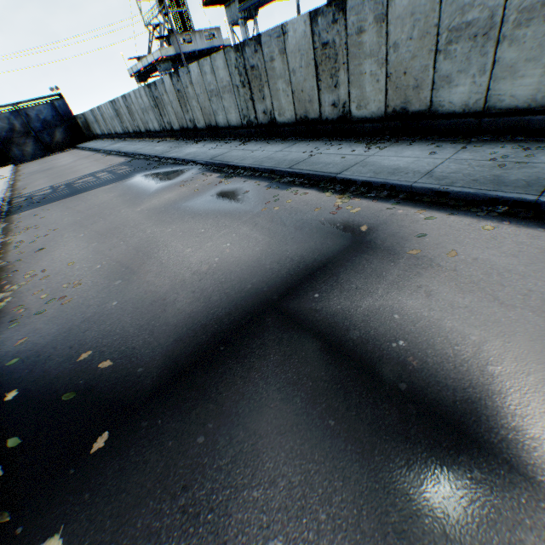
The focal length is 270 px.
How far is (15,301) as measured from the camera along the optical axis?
17.6 ft

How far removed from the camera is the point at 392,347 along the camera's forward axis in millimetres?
2787

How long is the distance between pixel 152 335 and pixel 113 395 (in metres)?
0.85

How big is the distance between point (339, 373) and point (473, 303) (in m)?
1.72

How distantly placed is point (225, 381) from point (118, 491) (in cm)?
120

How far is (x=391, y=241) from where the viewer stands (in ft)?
14.0

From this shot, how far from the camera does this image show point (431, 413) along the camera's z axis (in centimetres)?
224

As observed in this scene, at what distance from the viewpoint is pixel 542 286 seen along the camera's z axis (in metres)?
2.99

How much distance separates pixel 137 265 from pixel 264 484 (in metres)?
4.66

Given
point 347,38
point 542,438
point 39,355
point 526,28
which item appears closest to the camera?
point 542,438

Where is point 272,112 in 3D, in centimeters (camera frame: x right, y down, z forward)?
(2, -649, 1108)

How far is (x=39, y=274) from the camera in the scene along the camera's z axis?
20.2 ft

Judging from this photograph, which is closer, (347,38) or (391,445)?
(391,445)

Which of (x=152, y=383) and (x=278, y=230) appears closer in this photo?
(x=152, y=383)

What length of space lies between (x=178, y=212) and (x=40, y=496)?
20.6 feet

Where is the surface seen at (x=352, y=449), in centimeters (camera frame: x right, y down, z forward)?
(63, 140, 216)

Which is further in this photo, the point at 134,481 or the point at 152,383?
the point at 152,383

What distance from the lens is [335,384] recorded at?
8.55 ft

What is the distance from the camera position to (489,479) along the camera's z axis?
1.85 m

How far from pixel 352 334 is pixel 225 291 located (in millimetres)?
2009

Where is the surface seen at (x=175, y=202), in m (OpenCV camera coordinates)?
(-2.93, -2.13, 8.26)

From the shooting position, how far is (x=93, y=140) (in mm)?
40250

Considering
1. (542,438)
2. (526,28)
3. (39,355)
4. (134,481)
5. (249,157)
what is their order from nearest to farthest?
(542,438), (134,481), (39,355), (526,28), (249,157)
